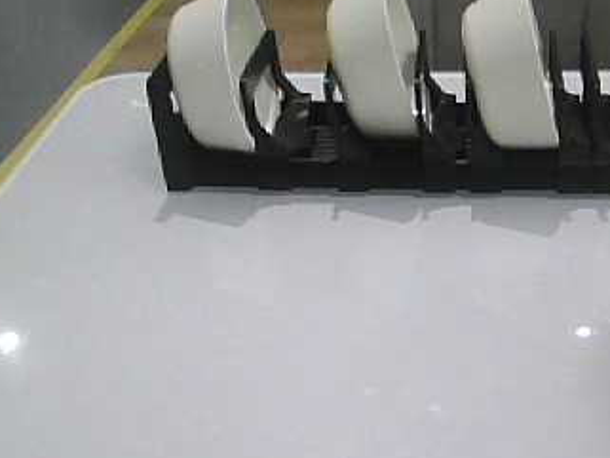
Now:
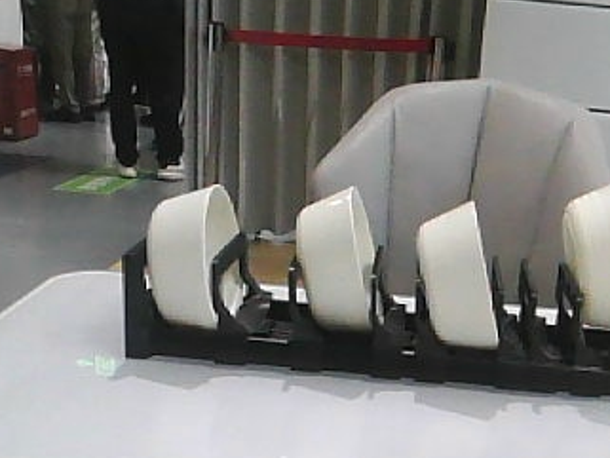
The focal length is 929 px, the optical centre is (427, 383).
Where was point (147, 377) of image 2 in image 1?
[192, 214]
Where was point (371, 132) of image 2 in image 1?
out of view
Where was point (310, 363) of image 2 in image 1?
[358, 182]
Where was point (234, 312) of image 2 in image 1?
[271, 129]
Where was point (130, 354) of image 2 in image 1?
[172, 187]
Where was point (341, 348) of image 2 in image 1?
[388, 164]
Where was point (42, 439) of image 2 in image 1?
[98, 305]
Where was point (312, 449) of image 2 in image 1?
[368, 292]
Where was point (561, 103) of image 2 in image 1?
out of view
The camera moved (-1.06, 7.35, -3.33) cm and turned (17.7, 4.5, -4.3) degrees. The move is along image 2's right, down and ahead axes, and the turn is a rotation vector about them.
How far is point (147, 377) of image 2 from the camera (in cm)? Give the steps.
Same point in image 1: (192, 214)
Lens distortion: small
With the camera's turn undone = (192, 214) rotated by (-17.7, -4.5, 4.3) degrees = (118, 483)
Disparity in y = 483 - 377 = 106 px
Pixels from centre = 483 - 383 = 100 px
Depth = (focal length × move down - pixels from centre × move ahead) / disparity = (929 × 7.35 - 100 × (-3.33)) / 106 = (6828.15 - (-333)) / 106 = 7161.15 / 106 = 67.6 cm
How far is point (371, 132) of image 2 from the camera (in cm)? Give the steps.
Same point in image 1: out of view, so can't triangulate
Depth ≈ 149.6 cm
